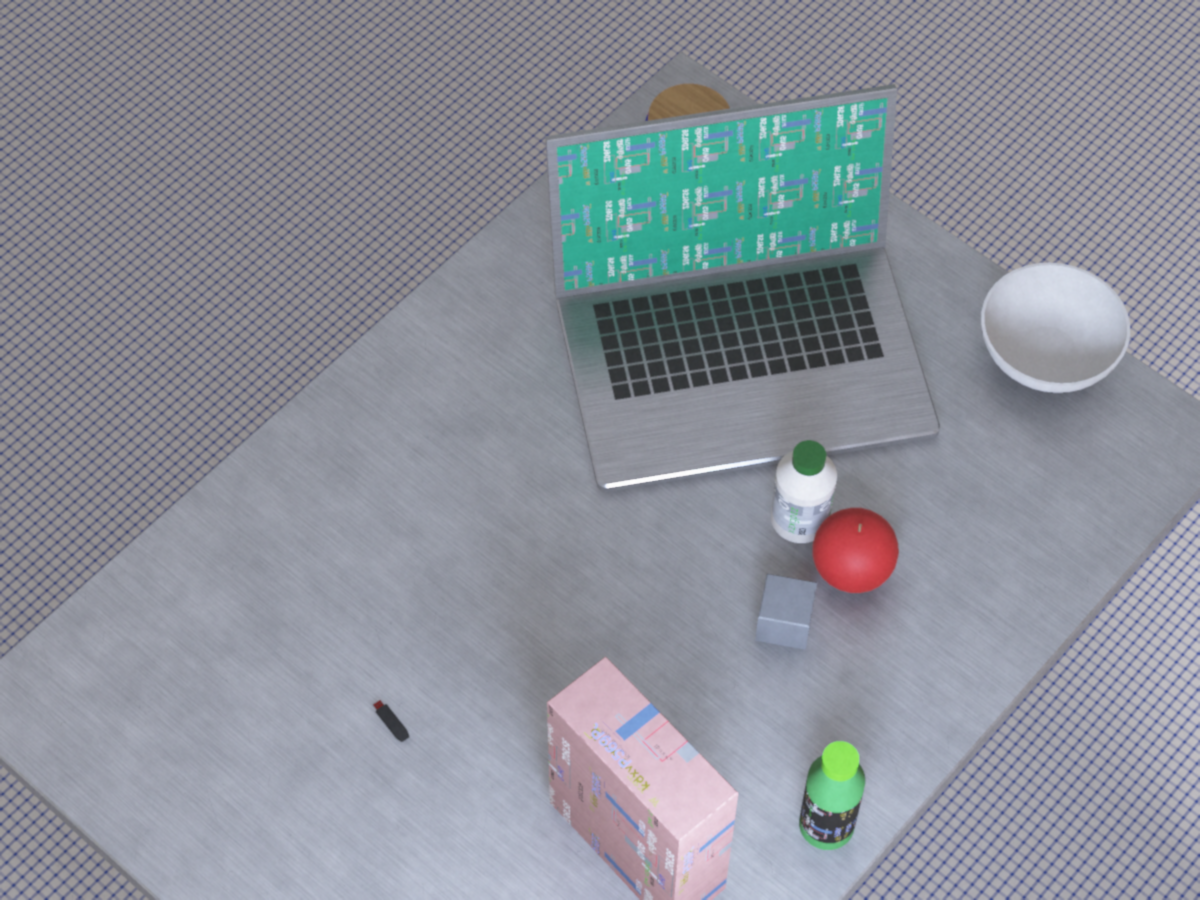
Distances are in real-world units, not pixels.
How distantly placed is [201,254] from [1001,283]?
5.100ft

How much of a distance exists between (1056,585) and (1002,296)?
302 mm

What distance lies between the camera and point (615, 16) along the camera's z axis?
3.867 m

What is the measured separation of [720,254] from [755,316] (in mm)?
70

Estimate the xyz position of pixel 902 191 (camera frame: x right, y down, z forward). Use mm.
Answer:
(445, -380, 3696)

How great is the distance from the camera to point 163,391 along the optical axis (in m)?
3.508

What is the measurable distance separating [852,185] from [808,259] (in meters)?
0.098

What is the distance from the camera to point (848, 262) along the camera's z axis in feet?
8.101

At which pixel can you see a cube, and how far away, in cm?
[786,611], 223.1 cm

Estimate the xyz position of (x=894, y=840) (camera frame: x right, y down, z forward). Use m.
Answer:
(0.255, 0.338, 2.175)

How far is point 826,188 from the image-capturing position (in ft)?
7.891

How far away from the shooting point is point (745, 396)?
7.833ft

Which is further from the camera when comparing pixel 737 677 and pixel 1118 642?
pixel 1118 642

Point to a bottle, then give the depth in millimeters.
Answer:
(832,797), 2076 millimeters

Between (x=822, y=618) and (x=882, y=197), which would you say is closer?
(x=822, y=618)

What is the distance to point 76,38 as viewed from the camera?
3.837m

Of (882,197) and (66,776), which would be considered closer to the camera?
(66,776)

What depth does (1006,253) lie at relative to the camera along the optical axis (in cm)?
363.9

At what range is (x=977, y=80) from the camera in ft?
12.486
